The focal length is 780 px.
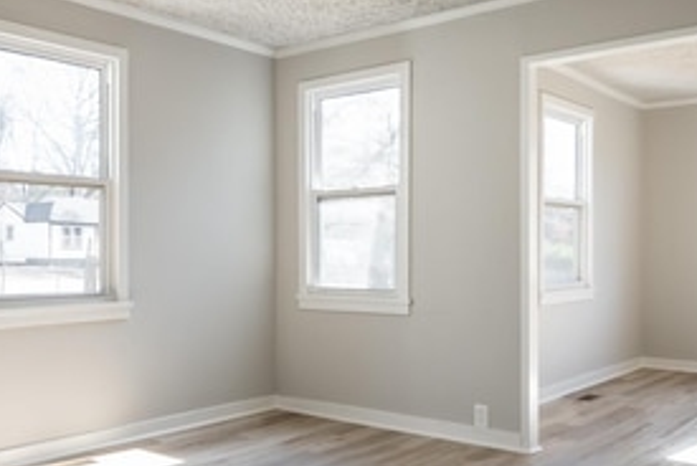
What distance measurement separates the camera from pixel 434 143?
508 cm

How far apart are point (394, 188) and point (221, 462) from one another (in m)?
2.12

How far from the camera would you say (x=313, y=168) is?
5.63 metres

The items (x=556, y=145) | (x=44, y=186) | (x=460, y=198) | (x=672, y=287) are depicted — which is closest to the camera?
(x=44, y=186)

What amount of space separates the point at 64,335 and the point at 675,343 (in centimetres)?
611

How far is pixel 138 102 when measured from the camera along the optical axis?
15.3ft

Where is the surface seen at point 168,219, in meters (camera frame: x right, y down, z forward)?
(-1.15, -0.09, 4.87)

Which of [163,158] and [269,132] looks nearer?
[163,158]

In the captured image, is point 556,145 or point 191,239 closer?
point 191,239

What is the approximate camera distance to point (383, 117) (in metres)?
5.38

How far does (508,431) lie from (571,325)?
90.8 inches

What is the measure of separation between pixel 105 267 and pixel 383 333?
187 cm

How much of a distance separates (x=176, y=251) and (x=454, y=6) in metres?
2.28

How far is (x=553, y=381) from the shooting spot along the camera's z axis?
21.3 ft

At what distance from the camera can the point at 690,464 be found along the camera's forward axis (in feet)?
14.8

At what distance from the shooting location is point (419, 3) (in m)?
4.88

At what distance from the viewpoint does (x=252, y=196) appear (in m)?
5.54

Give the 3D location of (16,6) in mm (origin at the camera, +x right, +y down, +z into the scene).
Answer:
(-1778, -1214, 4006)

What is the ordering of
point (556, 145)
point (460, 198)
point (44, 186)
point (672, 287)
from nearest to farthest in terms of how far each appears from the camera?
point (44, 186) < point (460, 198) < point (556, 145) < point (672, 287)

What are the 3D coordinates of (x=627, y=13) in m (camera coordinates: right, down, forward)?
(1.42, -1.14, 4.41)

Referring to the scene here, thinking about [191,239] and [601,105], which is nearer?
[191,239]

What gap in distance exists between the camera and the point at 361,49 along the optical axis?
5.39 m

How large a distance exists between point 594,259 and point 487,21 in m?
3.02
